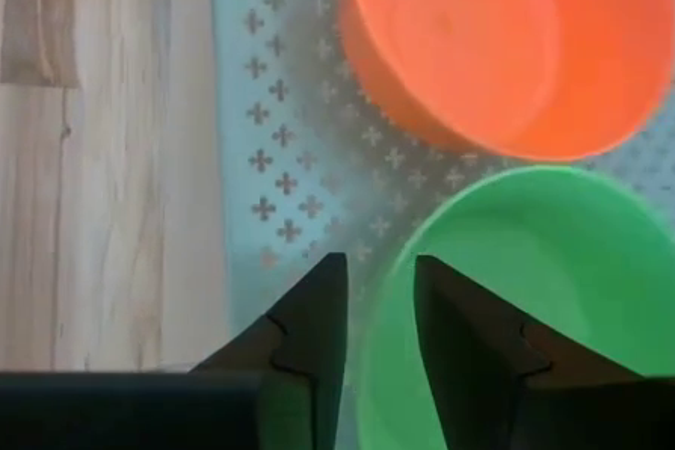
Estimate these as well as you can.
Prompt: Sideways adjustment for the orange bowl near (512, 26)? Round it. Reply in plain English.
Response: The arm's lateral step to align the jaws with the orange bowl near (512, 26) is 6 cm right.

Prompt: In the wrist-mounted camera's picture, how far above or below the tool's aim does the orange bowl near (512, 26) appear? Round it. Reply in plain English.
Response: According to the wrist camera, the orange bowl near (512, 26) sits relative to the claw's center line at 5 cm up.

Prompt: Checking: how far is the orange bowl near (512, 26) from my camera right now? Round it. Reply in plain English.
Response: The orange bowl near (512, 26) appears at a camera distance of 19 cm.

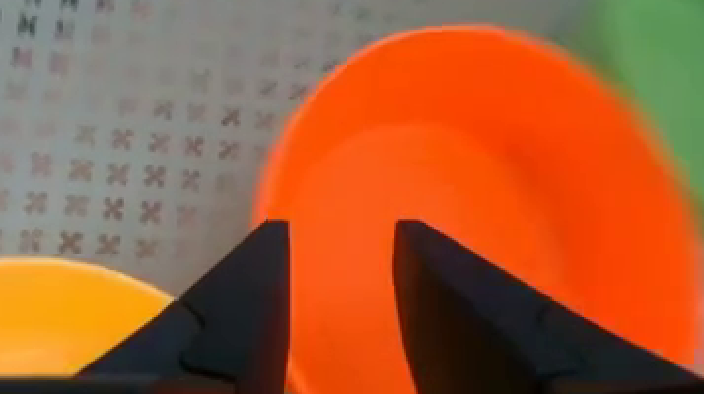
Prompt: Sideways adjustment for the red bowl near (501, 215)? Round it. Reply in plain English.
Response: The arm's lateral step to align the jaws with the red bowl near (501, 215) is 5 cm right.

Prompt: Checking: how far is the red bowl near (501, 215) from my camera right now? Round it. Reply in plain English.
Response: The red bowl near (501, 215) appears at a camera distance of 19 cm.

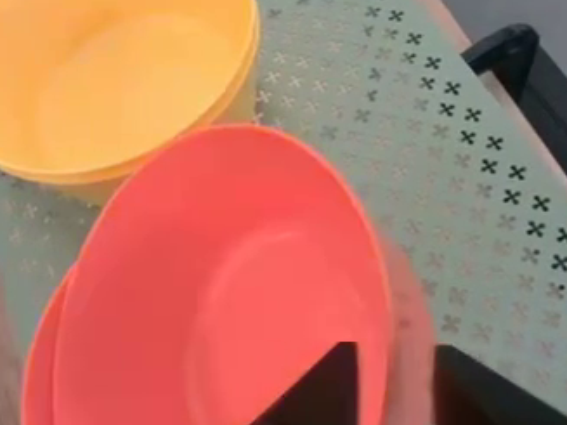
Prompt: Sideways adjustment for the red bowl near (219, 300)? Round it. Reply in plain English.
Response: The arm's lateral step to align the jaws with the red bowl near (219, 300) is 5 cm left.

Prompt: Checking: how far is the red bowl near (219, 300) from my camera right now? Round it. Reply in plain English.
Response: The red bowl near (219, 300) appears at a camera distance of 19 cm.

